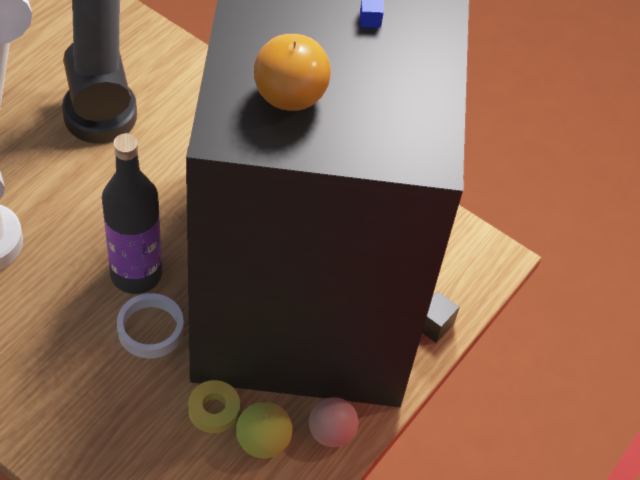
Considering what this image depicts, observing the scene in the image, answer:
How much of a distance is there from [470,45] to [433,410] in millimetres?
1128

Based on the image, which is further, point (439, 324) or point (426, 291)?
point (439, 324)

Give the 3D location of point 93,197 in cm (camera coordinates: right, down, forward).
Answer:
(-34.6, -6.5, 189.2)

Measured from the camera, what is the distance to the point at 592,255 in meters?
3.020

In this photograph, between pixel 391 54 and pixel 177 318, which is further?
pixel 177 318

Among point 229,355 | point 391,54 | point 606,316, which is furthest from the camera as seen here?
point 606,316

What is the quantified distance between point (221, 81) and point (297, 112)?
0.308ft

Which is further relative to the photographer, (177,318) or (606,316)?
(606,316)

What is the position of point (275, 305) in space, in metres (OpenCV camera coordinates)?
(-0.055, 0.081, 1.538)

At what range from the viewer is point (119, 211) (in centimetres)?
164.2

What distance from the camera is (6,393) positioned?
5.556ft

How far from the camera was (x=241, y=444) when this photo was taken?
1.639 metres

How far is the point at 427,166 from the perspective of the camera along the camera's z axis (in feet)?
4.364

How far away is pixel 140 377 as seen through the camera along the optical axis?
1.723 m

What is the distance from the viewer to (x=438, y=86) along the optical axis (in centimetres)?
139.7

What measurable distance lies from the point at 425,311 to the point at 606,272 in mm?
1581

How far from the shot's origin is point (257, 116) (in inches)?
53.21

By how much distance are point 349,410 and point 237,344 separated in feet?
0.574

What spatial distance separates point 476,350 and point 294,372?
4.052 feet

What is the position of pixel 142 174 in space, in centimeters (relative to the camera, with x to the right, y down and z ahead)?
(-23.4, -8.6, 163.5)

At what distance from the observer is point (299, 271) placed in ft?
4.825

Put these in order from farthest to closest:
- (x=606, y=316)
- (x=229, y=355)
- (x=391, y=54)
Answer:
(x=606, y=316)
(x=229, y=355)
(x=391, y=54)

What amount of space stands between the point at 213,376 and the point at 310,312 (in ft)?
0.757
